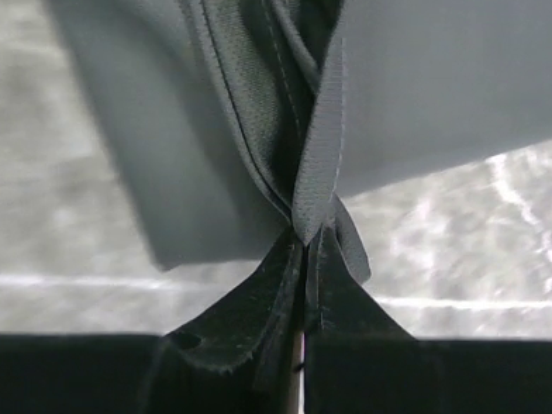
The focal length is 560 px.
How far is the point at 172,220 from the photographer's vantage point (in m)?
0.20

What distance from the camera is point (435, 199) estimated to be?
0.789 ft

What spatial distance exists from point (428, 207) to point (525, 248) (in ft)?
0.22

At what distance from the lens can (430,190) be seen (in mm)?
238

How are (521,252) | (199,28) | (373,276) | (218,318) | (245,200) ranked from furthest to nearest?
(521,252), (373,276), (245,200), (199,28), (218,318)

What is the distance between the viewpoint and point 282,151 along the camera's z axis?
180 millimetres

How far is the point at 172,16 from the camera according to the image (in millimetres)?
163

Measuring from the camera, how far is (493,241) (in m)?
0.26

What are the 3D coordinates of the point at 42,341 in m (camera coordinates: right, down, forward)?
(-0.014, 0.008, 0.036)

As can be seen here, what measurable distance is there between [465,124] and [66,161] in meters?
0.15

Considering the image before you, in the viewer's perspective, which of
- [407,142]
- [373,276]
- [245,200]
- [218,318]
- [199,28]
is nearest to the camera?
[218,318]

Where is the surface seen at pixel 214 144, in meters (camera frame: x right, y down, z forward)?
(-0.020, -0.021, 0.185)

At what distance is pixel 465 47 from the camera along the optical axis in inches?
8.31

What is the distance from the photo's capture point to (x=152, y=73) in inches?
6.79

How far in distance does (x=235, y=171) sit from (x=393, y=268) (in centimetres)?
9.7

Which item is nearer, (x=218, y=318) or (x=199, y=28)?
(x=218, y=318)

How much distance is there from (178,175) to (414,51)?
9.9cm

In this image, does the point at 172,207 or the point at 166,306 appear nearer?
the point at 172,207

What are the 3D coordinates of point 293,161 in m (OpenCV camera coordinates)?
(0.006, -0.015, 0.181)

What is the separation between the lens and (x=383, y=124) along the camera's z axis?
211 millimetres

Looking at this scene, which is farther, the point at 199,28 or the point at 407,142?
the point at 407,142

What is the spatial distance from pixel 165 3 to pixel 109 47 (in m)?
0.02

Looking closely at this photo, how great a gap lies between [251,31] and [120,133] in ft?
0.18
